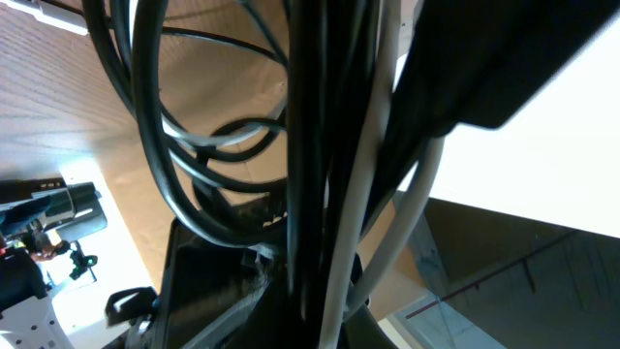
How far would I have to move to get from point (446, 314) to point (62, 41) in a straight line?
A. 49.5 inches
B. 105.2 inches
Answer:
B
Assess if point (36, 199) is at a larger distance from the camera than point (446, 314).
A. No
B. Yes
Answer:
A
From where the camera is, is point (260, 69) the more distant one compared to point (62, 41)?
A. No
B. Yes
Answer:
B
